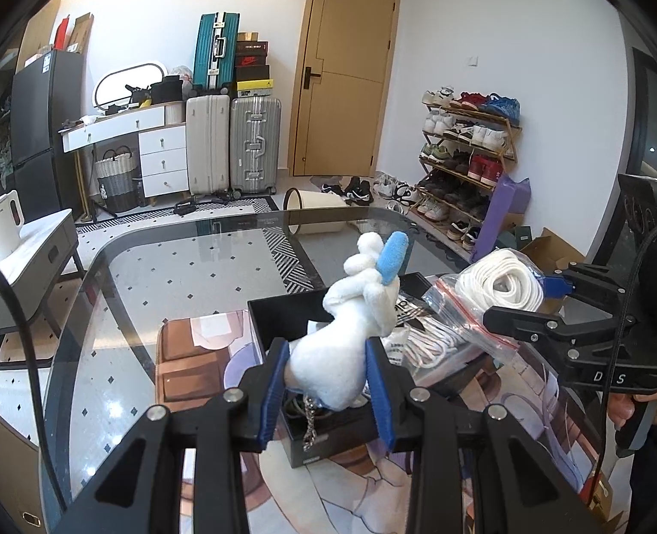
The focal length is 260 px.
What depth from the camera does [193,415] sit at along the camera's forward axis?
6.6 centimetres

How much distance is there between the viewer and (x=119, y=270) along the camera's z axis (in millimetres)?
340

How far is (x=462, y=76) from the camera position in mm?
1408

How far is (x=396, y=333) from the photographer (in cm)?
18.7

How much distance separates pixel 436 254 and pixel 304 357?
458 millimetres

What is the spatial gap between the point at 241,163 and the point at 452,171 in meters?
1.420

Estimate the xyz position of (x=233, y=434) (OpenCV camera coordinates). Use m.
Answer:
(-0.026, 0.046, 0.059)

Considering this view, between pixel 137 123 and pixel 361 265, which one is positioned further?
pixel 137 123

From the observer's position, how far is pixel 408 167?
2.227 meters

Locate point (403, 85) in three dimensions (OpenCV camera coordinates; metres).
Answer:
(0.704, -1.720, 1.981)

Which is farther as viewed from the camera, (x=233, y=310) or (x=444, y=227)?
(x=444, y=227)

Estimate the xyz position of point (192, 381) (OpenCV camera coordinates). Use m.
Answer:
(-0.127, 0.106, 0.205)

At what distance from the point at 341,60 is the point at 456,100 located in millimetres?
1208

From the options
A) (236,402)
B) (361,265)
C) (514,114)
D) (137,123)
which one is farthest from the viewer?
(137,123)

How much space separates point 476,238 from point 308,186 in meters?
1.407

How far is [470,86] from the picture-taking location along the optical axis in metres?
1.382

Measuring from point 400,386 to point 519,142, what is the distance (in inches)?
71.07

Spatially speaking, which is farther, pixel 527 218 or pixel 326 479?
pixel 527 218

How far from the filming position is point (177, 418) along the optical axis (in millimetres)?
64

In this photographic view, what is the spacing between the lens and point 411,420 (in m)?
0.066

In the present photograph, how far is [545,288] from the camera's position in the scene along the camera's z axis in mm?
157

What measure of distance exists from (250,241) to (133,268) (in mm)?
219

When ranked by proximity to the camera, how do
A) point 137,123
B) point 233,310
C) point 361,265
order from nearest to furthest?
point 361,265
point 233,310
point 137,123
